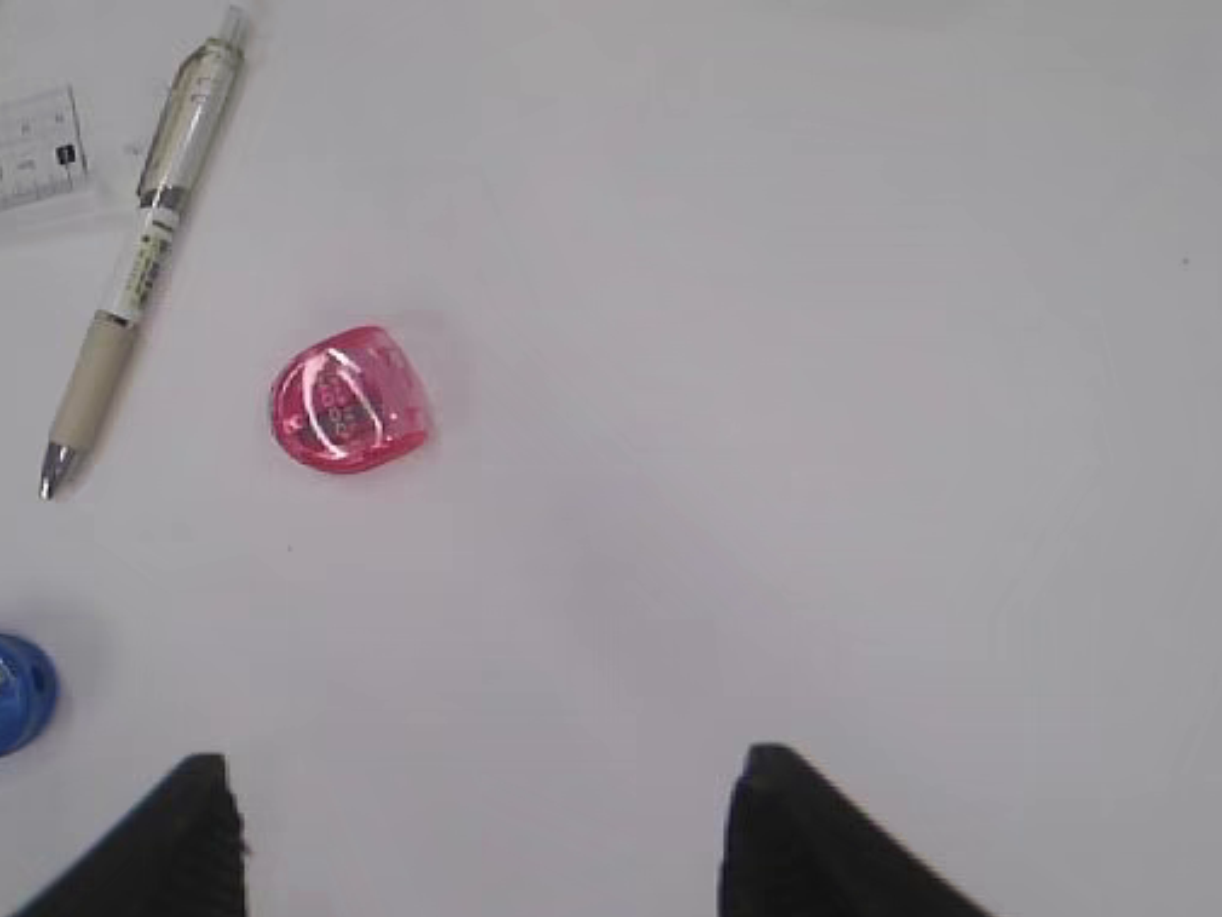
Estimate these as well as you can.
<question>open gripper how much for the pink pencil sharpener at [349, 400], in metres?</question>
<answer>Something like 0.042 metres.</answer>
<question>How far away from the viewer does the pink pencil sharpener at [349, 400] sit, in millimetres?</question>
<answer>Looks like 325 millimetres.</answer>
